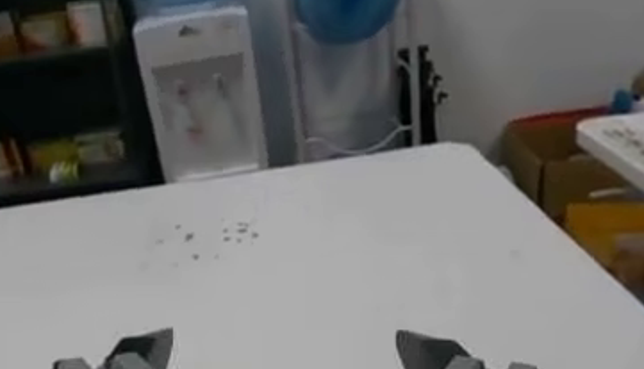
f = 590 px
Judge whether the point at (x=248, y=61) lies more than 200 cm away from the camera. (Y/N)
N

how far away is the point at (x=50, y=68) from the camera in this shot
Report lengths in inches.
Roughly 70.5 in.

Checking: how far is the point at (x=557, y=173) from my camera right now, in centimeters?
Approximately 179.1 cm.

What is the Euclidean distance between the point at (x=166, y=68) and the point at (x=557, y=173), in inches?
roughly 45.7 in

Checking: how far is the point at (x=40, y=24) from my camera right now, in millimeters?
It's roughly 1663 mm from the lens.

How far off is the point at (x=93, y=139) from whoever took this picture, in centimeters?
179.7 cm or so.

